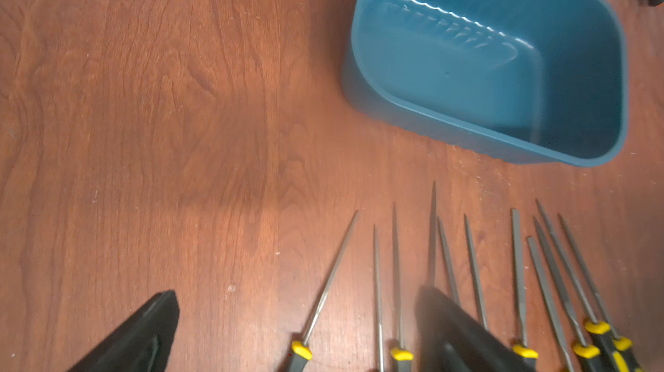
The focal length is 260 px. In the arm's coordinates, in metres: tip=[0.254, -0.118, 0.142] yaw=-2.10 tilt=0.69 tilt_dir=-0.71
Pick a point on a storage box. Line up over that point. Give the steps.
Storage box: pixel (487, 46)
Going straight down, the gripper lands at: (277, 245)
Error right in the picture ≈ 0.227 m
Error up in the picture ≈ 0.193 m
Picture right, in the arm's axes = (cos(yaw), sin(yaw)) = (cos(-2.10), sin(-2.10)) = (-0.505, -0.863)
Picture up, in the arm's axes = (-sin(yaw), cos(yaw)) = (0.863, -0.505)
Move = error right × picture right + error up × picture up = 0.227 × (-0.505, -0.863) + 0.193 × (0.863, -0.505) = (0.052, -0.293) m
Target = tip + move = (0.254, -0.118) + (0.052, -0.293) = (0.306, -0.411) m
Distance to move = √(0.052² + (-0.293)²) = 0.298 m
Lined up already (within 0.02 m)? 0.298 ≥ 0.02, so no
